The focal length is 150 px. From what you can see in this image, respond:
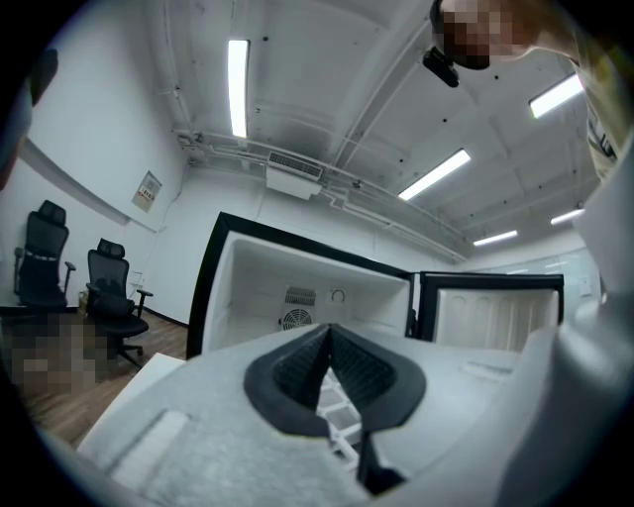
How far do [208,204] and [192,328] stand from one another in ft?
10.814

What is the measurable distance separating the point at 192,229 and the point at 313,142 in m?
2.777

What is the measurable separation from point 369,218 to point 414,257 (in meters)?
1.945

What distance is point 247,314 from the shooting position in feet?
1.133

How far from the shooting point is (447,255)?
4.226 metres

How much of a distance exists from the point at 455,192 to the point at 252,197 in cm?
434.7

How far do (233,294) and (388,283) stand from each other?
0.371 m

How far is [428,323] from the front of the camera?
0.263 metres

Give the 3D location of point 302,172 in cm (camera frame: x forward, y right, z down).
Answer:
(235.8, -30.5, -136.1)

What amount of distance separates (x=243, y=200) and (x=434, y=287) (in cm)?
322.7

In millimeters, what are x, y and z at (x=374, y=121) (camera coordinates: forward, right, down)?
(1648, 771, -1869)

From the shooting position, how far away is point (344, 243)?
10.604 ft

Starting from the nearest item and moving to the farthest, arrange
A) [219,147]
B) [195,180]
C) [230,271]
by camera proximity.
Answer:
[230,271] → [219,147] → [195,180]

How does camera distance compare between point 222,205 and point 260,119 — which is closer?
point 260,119

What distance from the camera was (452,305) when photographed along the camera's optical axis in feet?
0.819

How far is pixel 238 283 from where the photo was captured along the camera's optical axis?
34.5 cm

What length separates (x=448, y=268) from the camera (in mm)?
4316

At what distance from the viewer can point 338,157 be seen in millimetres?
2370

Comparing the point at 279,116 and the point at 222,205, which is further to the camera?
the point at 222,205

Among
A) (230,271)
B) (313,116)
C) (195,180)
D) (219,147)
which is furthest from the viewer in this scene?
(195,180)

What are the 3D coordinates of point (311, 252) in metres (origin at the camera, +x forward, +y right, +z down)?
(0.233, -0.014, -0.001)

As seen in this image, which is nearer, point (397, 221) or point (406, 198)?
point (406, 198)

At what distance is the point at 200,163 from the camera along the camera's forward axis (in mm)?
2450
